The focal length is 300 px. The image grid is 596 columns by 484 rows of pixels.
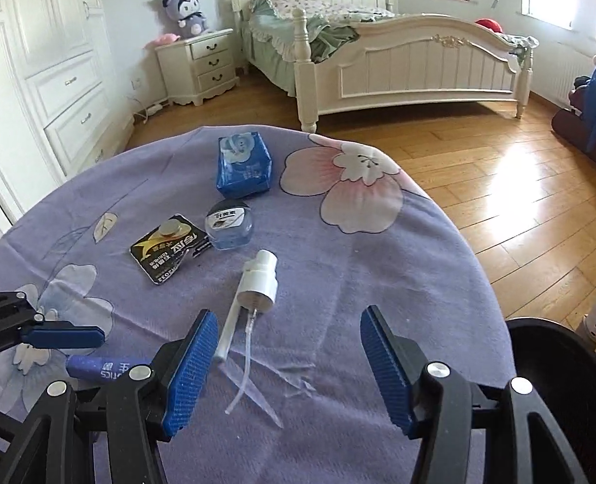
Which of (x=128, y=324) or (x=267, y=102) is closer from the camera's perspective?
(x=128, y=324)

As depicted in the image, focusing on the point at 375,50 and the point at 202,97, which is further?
the point at 202,97

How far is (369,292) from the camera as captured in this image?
0.599 feet

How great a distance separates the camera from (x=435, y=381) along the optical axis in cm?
7.0

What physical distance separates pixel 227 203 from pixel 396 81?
5.101 ft

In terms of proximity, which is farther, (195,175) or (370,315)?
(195,175)

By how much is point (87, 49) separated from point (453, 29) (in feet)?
6.973

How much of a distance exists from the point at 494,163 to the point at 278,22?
1670 millimetres

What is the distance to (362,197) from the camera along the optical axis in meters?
0.241

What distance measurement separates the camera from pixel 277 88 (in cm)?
223.4

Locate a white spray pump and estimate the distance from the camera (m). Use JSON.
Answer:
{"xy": [254, 289], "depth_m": 0.171}

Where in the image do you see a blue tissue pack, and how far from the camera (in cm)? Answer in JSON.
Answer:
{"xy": [243, 165], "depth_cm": 28.5}

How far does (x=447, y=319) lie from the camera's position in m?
0.158

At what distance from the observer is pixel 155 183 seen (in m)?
0.308

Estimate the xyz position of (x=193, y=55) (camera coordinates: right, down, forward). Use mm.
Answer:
(-831, -1503, 1967)

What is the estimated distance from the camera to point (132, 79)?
6.419ft

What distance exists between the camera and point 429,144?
1434mm

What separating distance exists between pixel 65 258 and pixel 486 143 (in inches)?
74.64

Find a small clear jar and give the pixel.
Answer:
(229,226)

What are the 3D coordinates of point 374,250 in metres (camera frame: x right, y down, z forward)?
(0.053, 0.006, 0.205)
